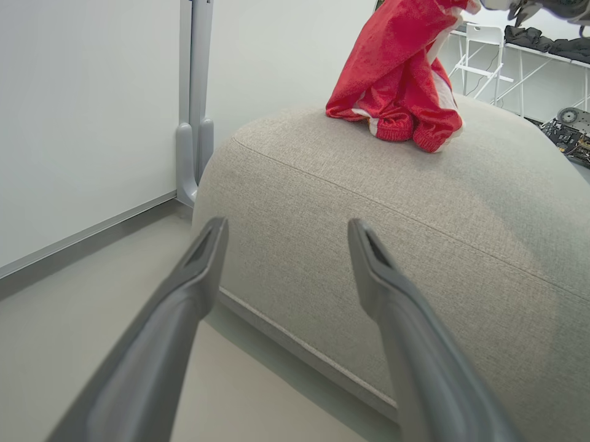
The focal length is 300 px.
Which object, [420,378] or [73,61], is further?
[73,61]

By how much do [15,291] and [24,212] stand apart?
159 mm

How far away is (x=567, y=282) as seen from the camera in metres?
0.269

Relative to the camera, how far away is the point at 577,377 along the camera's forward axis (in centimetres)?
26.2

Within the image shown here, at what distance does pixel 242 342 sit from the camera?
506 millimetres

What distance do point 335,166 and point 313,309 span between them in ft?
0.557

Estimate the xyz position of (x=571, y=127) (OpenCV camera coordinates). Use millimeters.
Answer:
(2185, -734, 2372)

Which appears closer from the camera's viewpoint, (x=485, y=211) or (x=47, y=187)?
(x=485, y=211)

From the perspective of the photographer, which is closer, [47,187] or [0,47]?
[0,47]

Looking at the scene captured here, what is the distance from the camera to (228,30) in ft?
2.001

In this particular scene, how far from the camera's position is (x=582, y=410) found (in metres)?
0.266

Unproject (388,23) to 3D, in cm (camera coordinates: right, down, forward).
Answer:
(10.8, -22.7, 34.0)

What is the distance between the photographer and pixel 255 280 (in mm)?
394

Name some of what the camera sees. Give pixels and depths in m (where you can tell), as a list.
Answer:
- seat (437,215): 0.304 m
- grey post (195,123): 0.647 m
- white folding chair (484,55)

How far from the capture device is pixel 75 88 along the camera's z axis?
15.87 inches

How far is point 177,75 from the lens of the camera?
55.5 centimetres

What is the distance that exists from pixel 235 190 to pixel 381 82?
22.6 cm

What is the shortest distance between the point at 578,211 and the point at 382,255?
1.229 feet
